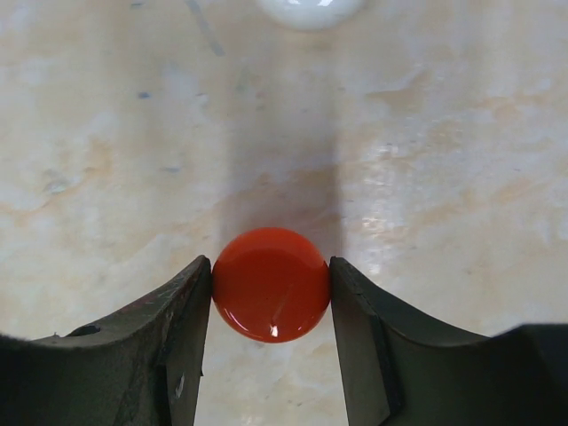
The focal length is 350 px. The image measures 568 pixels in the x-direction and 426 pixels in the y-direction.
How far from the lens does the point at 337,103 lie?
0.490 ft

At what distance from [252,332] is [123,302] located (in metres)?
0.085

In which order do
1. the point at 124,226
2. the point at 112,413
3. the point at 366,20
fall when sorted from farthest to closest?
1. the point at 124,226
2. the point at 366,20
3. the point at 112,413

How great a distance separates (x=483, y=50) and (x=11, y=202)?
0.225m

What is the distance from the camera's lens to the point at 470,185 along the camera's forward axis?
0.513 feet

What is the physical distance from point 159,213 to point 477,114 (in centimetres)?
15.0

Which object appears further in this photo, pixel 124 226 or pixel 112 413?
pixel 124 226

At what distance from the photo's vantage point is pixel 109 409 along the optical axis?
0.201 feet

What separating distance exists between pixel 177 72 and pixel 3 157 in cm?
9.4

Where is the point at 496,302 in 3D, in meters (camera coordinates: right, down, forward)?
(0.106, 0.043, 0.171)

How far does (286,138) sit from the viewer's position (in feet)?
0.506

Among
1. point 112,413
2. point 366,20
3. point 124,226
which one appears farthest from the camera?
point 124,226

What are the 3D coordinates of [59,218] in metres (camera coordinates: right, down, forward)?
(-0.110, 0.001, 0.169)

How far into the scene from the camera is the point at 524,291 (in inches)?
6.66

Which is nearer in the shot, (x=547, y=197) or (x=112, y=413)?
(x=112, y=413)

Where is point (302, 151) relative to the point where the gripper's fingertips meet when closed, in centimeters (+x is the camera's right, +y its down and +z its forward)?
(1.2, -4.9, 0.6)

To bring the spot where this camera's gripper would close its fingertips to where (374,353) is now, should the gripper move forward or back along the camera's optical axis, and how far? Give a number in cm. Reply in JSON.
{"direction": "back", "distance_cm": 6.8}

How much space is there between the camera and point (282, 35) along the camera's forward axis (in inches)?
5.63

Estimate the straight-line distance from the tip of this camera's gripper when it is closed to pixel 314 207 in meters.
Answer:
0.033

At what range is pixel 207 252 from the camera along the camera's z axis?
170 millimetres

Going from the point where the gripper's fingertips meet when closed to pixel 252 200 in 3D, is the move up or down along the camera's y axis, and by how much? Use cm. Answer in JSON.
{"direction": "up", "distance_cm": 2.7}

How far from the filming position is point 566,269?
16.5 centimetres

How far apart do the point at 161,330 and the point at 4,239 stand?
0.470 ft

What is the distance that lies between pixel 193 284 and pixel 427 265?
0.370ft

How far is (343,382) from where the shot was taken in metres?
0.122

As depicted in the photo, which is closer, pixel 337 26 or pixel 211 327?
pixel 337 26

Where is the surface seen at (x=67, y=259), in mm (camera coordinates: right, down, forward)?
(-109, 22, 175)
